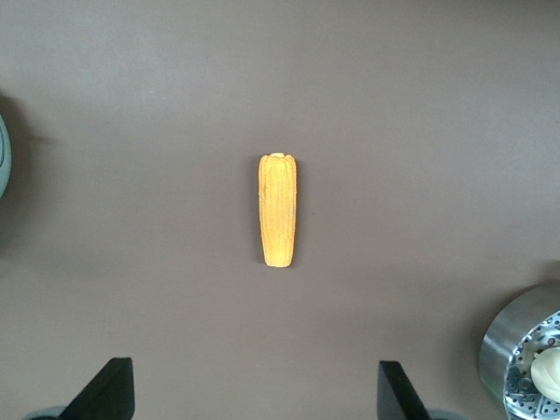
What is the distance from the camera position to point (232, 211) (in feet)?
1.960

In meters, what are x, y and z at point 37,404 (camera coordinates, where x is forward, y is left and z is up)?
(0.651, 0.383, -0.307)

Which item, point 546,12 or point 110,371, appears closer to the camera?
point 110,371

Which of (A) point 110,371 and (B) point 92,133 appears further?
(B) point 92,133

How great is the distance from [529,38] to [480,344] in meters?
0.440

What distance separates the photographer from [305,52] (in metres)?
0.562

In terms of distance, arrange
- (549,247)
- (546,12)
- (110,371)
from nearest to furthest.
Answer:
1. (110,371)
2. (546,12)
3. (549,247)

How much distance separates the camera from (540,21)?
549 mm

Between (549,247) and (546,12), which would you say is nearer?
(546,12)

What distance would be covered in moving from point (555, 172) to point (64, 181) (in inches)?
27.42

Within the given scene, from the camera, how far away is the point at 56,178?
0.597m

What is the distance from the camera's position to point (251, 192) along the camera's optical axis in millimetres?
592

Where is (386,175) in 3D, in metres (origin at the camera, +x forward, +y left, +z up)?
(0.584, -0.149, 0.049)

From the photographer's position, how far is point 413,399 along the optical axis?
0.385 feet

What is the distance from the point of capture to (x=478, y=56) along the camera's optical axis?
558 millimetres

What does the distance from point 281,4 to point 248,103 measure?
0.445 feet

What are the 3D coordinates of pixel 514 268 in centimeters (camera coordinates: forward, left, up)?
(60.0, -34.4, -8.6)

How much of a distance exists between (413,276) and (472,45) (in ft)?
1.075

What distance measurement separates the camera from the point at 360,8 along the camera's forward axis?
1.813ft

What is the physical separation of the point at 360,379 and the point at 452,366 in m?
0.143

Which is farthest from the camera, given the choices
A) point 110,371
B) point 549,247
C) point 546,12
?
point 549,247

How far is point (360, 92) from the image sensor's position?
0.568 m
